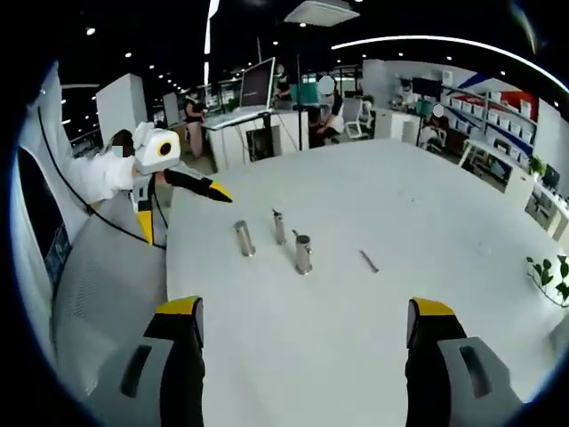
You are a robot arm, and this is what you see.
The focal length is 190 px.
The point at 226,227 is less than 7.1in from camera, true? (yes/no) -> no
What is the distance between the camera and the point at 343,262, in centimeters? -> The distance from the camera to the point at 343,262 is 29.5cm.
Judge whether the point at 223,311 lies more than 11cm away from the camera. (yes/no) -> yes
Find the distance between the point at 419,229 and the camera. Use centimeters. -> The estimated depth of the point at 419,229 from the camera is 34.5cm.
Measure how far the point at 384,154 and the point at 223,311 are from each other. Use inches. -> The estimated distance from the point at 223,311 to the point at 384,154 is 31.7in.
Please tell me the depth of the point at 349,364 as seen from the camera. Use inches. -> The camera sees the point at 349,364 at a depth of 6.6in.
